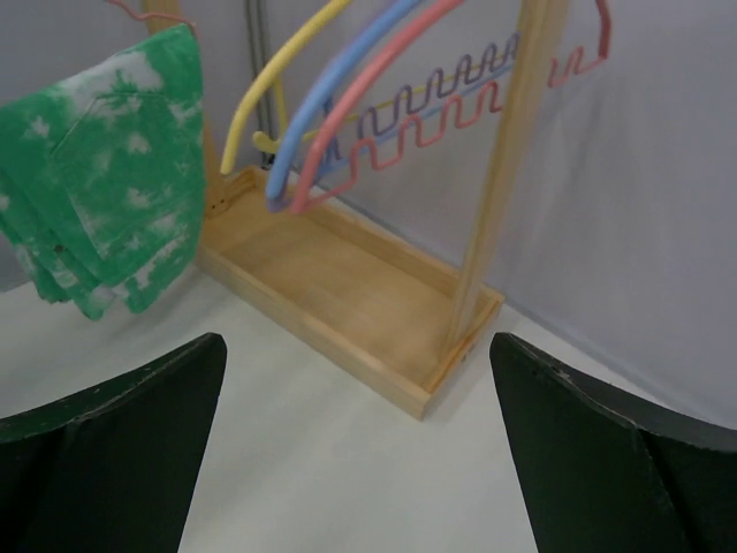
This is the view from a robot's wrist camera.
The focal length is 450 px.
Depth reading at the spot at pixel x=479, y=358? Answer: ~68.0 centimeters
In this image, which is closer: the spot at pixel x=266, y=45 or the spot at pixel x=350, y=514? Answer: the spot at pixel x=350, y=514
Estimate the distance between the camera and the spot at pixel x=150, y=179. Answer: ~51.5 centimeters
